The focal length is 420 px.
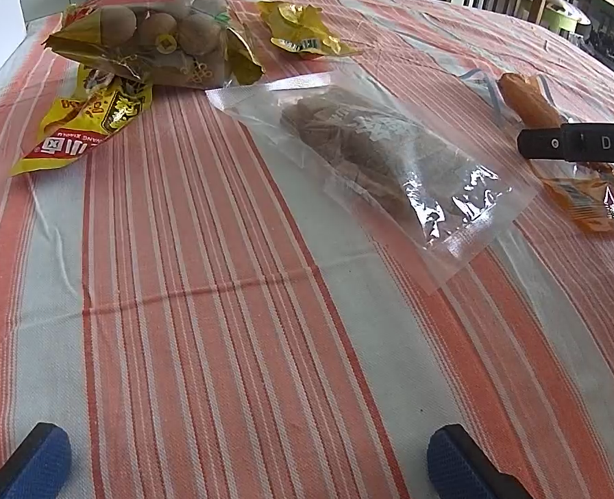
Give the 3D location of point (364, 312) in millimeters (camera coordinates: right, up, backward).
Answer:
(19, -21, -139)

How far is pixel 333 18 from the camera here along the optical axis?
1.257 ft

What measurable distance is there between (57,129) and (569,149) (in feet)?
0.85

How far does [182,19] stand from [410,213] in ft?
0.53

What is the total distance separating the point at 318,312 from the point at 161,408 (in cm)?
5.8

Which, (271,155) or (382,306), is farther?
(271,155)

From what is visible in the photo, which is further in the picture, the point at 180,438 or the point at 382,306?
the point at 382,306

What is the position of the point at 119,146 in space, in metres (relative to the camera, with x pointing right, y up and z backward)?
(-0.092, 0.055, -0.195)

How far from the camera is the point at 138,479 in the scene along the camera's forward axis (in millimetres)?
92

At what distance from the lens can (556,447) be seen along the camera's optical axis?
0.362 feet

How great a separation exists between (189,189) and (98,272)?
55 millimetres

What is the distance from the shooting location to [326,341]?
130mm

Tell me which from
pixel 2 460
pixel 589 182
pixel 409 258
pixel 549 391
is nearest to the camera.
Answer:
pixel 2 460

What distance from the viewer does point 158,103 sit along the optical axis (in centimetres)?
22.8

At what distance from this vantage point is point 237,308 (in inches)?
5.28

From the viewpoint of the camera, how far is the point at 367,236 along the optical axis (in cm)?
16.4

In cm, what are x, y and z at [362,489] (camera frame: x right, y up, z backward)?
(1.7, -6.2, -9.8)

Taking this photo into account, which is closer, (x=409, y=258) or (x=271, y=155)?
(x=409, y=258)

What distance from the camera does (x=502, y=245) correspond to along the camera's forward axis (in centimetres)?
17.3

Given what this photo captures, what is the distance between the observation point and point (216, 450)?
101 millimetres

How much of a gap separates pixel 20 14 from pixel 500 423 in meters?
0.53

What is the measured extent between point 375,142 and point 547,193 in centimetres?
11.1

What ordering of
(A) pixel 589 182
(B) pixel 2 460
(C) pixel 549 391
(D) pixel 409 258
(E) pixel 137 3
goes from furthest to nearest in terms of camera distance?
(A) pixel 589 182 > (E) pixel 137 3 > (D) pixel 409 258 > (C) pixel 549 391 > (B) pixel 2 460
